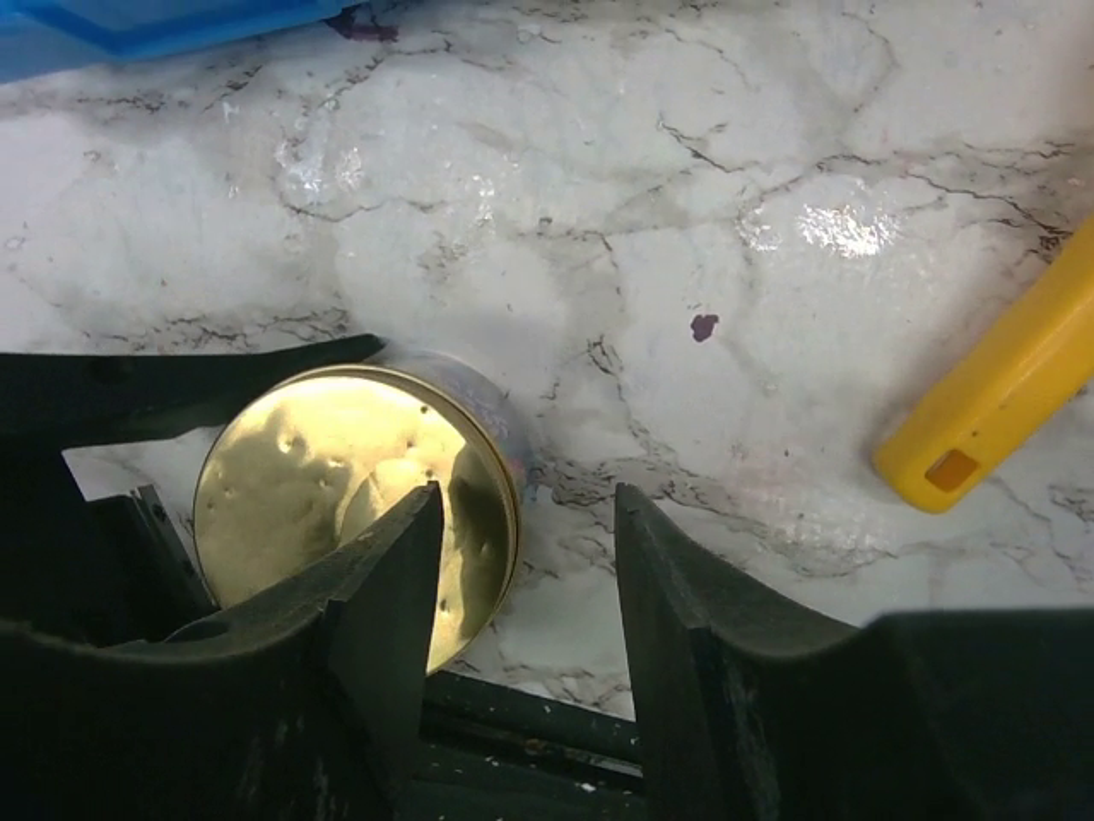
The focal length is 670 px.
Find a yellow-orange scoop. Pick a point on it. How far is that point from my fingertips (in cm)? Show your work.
Where the fingertips would meet: at (526, 503), depth ≈ 14.9 cm
Yellow-orange scoop: at (1031, 363), depth ≈ 17.4 cm
Forward = object depth − fingertip depth = 17.4 − 14.9 = 2.5 cm
Right of the fingertips ≈ 13.2 cm
Down from the fingertips ≈ -3.3 cm
Straight-line distance = √(forward² + right² + down²) = √(2.5² + 13.2² + (-3.3)²) = 13.8 cm
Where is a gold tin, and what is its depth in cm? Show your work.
Position in the image: (325, 452)
Opposite edges: (215, 444), (518, 540)
Size in pixels = √((518 − 215)² + (540 − 444)²) = 318 px
Actual size ≈ 7.9 cm
Depth = focal length × actual size / size in pixels = 670 × 7.9 / 318 = 16.6 cm
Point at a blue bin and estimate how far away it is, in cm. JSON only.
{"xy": [47, 35], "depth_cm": 17.6}
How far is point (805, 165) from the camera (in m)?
0.20
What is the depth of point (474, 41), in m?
0.21
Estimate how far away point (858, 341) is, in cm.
20.9
